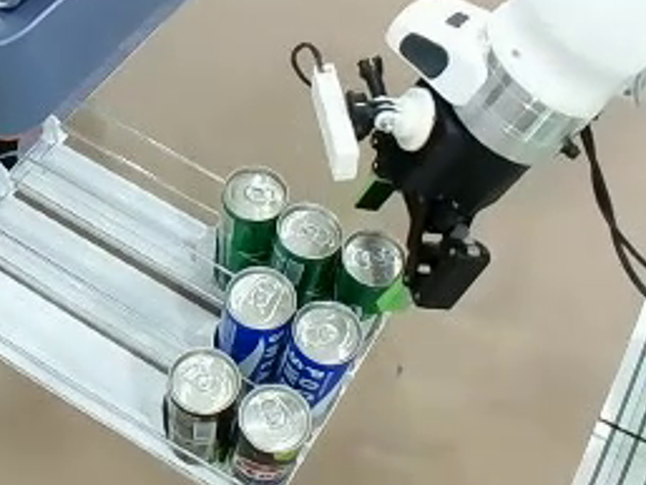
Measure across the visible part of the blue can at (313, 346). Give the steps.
True size ≈ 4.5 cm
Opposite edges: (293, 335), (347, 367)
Size in the image = √((347 − 293)² + (367 − 335)²) = 63 px
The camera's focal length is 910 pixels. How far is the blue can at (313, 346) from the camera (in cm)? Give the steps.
Distance = focal length × true size / size in the image = 910 × 4.5 / 63 = 65.0 cm
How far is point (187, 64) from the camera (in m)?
0.936
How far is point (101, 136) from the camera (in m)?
0.877
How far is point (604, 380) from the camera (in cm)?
82.0
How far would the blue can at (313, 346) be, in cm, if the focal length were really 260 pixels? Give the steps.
Distance = focal length × true size / size in the image = 260 × 4.5 / 63 = 18.6 cm
